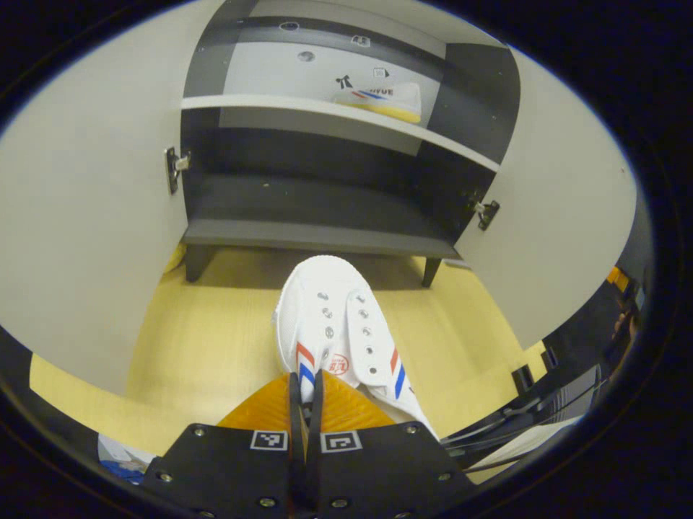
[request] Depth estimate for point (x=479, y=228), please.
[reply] 288 mm
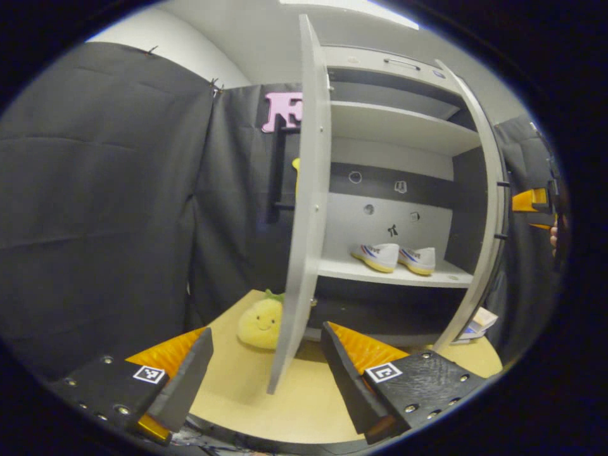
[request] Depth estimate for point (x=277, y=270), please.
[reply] 1068 mm
